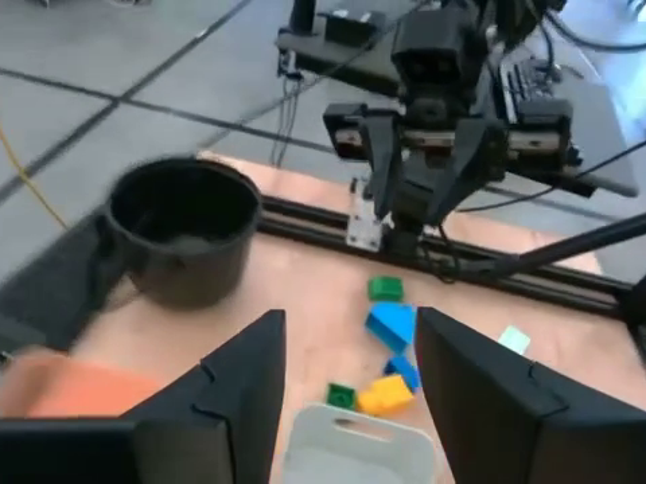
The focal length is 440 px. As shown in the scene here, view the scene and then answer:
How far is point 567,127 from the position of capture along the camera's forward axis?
292 mm

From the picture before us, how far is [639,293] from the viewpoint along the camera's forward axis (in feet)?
2.12

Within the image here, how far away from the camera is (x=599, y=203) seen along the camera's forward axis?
8.158ft

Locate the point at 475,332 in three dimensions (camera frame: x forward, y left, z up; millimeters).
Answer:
(89, -31, -18)

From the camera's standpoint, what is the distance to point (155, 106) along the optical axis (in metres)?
2.52

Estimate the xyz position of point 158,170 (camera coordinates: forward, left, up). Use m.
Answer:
(0.546, 0.209, 0.091)

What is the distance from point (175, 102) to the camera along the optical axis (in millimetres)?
2586

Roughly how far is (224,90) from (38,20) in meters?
1.68

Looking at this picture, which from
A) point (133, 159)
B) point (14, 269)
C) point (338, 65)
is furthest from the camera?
point (133, 159)

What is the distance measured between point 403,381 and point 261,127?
225.7cm

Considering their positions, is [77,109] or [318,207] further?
[77,109]

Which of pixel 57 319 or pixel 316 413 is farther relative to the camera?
pixel 57 319

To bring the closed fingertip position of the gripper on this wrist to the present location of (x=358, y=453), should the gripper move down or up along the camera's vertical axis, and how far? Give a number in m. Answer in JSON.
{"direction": "down", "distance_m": 0.197}

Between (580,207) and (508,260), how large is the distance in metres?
2.12

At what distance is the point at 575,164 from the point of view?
2.803ft

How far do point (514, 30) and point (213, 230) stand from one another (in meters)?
0.43

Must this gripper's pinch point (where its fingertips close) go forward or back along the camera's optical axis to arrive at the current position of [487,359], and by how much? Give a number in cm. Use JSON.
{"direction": "back", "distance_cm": 3.4}

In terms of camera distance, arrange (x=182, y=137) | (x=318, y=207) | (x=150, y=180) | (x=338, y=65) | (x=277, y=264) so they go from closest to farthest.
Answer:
1. (x=150, y=180)
2. (x=277, y=264)
3. (x=318, y=207)
4. (x=338, y=65)
5. (x=182, y=137)

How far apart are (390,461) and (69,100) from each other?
8.848ft

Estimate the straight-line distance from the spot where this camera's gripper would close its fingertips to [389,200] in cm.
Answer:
22.3

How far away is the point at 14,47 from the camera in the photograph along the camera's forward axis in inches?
109.47

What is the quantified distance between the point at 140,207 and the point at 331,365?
0.31 m

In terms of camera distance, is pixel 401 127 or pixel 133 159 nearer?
pixel 401 127

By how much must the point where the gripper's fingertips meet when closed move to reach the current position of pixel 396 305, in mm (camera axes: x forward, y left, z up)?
(462, -89, -63)

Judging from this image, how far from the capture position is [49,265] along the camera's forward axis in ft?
1.69

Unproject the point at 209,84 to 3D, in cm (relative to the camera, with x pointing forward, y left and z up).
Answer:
(283.3, 74.5, 103.5)

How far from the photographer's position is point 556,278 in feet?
2.30
